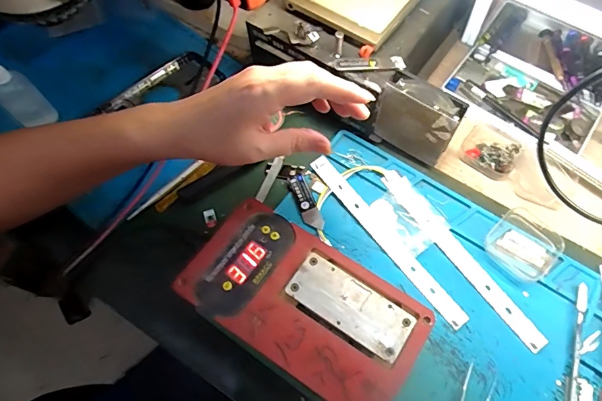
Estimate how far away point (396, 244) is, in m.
0.403
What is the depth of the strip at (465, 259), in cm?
39.9
